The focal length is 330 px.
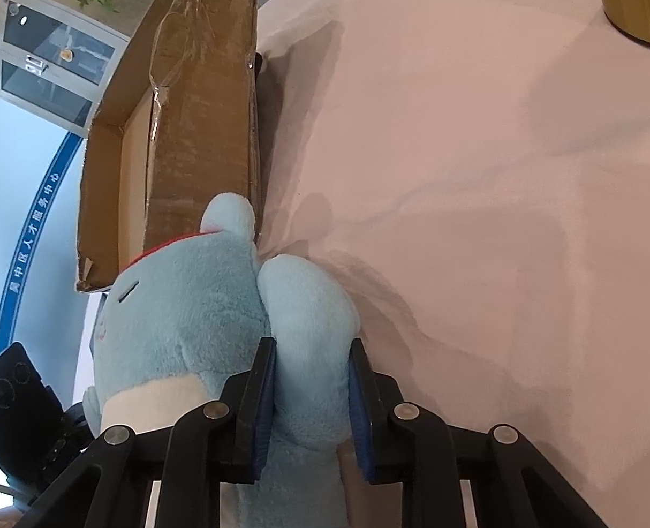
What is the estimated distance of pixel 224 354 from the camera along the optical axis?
0.114 meters

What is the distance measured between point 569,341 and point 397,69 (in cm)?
20.5

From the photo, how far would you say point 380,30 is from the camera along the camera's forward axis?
0.239m

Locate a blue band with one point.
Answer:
(32, 233)

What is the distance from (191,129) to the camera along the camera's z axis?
0.192 meters

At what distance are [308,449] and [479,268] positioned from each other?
0.320 feet

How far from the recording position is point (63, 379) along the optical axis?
4.316 ft

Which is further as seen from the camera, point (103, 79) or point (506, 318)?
point (103, 79)

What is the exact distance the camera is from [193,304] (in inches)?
4.91

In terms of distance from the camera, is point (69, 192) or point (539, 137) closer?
point (539, 137)

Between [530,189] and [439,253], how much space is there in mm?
50

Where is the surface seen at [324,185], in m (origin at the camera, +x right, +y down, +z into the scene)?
(0.000, -0.053, 0.221)

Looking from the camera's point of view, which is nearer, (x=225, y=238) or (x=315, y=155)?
(x=225, y=238)

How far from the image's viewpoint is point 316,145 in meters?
0.243

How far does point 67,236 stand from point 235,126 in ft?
5.723

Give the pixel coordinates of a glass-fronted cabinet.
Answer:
(48, 67)

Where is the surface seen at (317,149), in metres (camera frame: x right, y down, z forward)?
(-0.005, -0.086, 0.240)

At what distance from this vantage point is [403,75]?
199mm

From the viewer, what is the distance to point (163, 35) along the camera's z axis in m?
0.176
